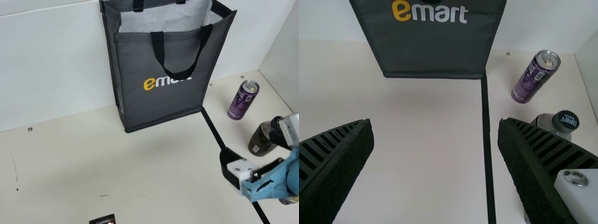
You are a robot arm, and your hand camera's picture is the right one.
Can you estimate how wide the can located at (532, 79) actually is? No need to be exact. About 5 centimetres.
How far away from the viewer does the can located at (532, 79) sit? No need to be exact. About 42 centimetres.
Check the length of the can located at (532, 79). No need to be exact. About 16 centimetres.
